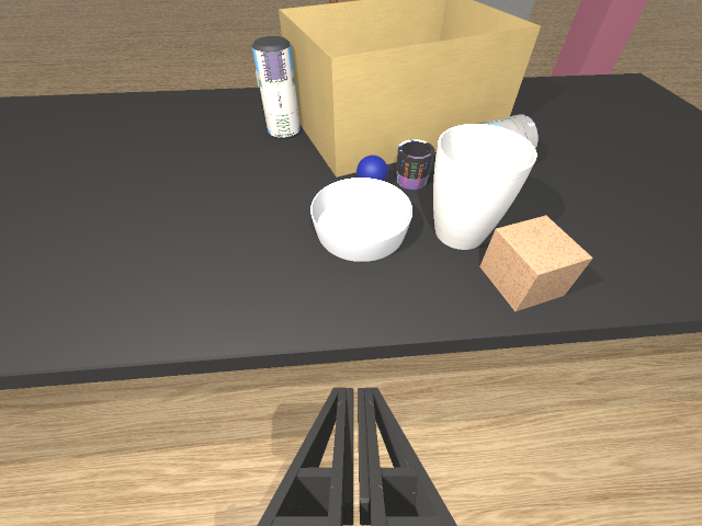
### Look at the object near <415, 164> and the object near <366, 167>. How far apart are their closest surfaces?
1.3 centimetres

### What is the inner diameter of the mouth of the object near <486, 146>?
8.9 centimetres

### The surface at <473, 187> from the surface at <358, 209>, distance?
15.7 centimetres

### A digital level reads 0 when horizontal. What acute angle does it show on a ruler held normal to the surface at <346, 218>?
90°

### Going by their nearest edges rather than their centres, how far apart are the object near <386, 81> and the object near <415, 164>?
2.6 centimetres

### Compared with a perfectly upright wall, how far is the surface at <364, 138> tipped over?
0°

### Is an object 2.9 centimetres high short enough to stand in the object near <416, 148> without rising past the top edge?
Yep

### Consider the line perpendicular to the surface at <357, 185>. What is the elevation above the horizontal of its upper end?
7°

